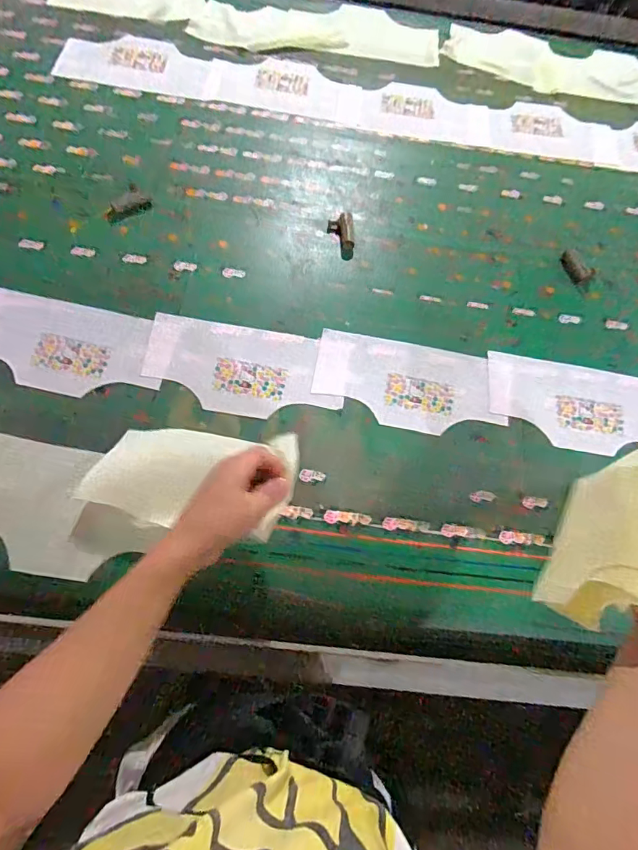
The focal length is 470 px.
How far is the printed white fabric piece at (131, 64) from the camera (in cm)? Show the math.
Opposite edges: (60, 52), (208, 76)
Real size across the view ~ 27.7 cm
Apparent size = sqrt((208 - 60)**2 + (76 - 52)**2) = 150 px
Distance from the camera = focal length * real size / apparent size = 470 * 27.7 / 150 = 86.8 cm
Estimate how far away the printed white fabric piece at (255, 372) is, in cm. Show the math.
Opposite edges: (142, 365), (343, 399)
Real size across the view ~ 29.3 cm
Apparent size = sqrt((343 - 142)**2 + (399 - 365)**2) = 204 px
Distance from the camera = focal length * real size / apparent size = 470 * 29.3 / 204 = 67.5 cm
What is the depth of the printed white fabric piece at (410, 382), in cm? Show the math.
Opposite edges: (312, 377), (507, 417)
Real size across the view ~ 29.1 cm
Apparent size = sqrt((507 - 312)**2 + (417 - 377)**2) = 199 px
Distance from the camera = focal length * real size / apparent size = 470 * 29.1 / 199 = 68.7 cm
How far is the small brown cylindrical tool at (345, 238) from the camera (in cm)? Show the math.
Opposite edges: (342, 212), (346, 261)
Real size across the view ~ 8.0 cm
Apparent size = sqrt((346 - 342)**2 + (261 - 212)**2) = 49 px
Distance from the camera = focal length * real size / apparent size = 470 * 8.0 / 49 = 76.7 cm
